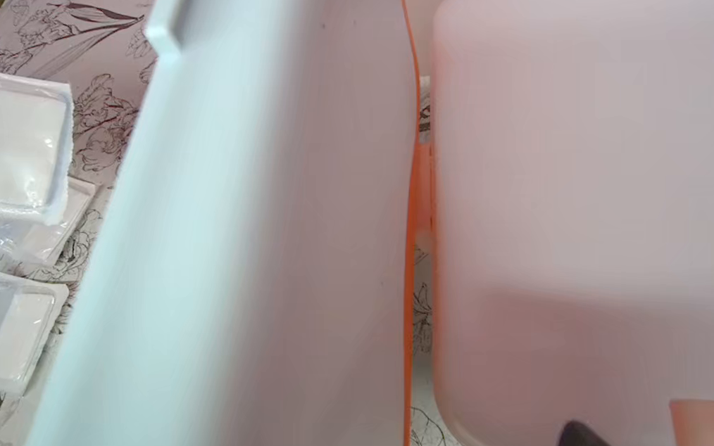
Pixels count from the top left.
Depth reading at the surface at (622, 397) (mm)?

Around 165 mm

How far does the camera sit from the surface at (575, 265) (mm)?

Around 182 mm

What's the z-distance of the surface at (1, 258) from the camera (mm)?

Around 483 mm

